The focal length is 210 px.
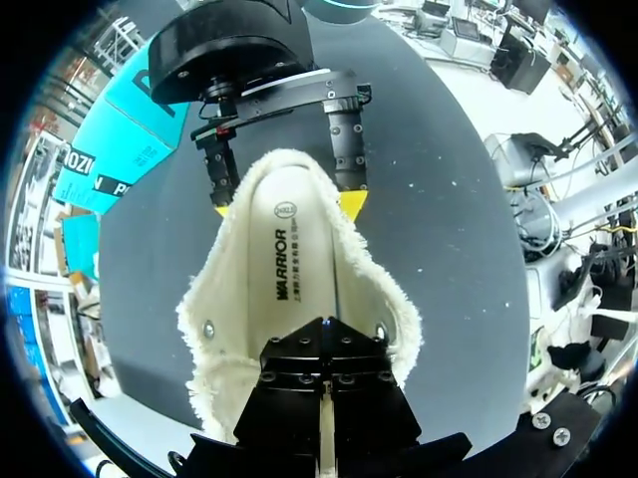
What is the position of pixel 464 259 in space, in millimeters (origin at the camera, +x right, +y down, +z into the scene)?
(120, 13, 154)

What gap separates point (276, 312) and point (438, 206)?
0.156 metres

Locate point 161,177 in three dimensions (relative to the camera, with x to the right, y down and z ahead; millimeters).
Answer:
(-223, -92, 214)

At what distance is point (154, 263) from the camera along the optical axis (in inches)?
7.67

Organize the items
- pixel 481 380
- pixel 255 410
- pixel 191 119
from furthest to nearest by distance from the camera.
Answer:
pixel 191 119
pixel 481 380
pixel 255 410

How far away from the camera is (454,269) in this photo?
15.4 cm

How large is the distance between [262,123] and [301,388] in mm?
239

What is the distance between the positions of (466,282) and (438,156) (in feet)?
0.391

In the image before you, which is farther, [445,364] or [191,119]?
[191,119]

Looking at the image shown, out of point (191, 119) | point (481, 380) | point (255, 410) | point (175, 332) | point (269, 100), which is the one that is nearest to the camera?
point (255, 410)

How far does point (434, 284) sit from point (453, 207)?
0.070 meters

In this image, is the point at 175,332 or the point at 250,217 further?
the point at 175,332

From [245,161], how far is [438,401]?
1.001ft

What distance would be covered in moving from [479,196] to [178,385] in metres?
0.395

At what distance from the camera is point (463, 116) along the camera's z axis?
0.569 feet

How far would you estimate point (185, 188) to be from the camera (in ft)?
0.664

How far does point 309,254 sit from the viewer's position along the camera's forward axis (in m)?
0.141

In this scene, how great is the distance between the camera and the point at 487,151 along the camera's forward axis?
165 mm

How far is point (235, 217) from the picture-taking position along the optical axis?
12.7 centimetres

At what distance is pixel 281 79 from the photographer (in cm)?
9.4

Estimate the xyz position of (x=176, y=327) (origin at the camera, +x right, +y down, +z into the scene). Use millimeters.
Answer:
(-164, 91, 179)

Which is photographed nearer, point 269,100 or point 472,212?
point 269,100

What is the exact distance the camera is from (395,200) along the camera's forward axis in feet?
0.552
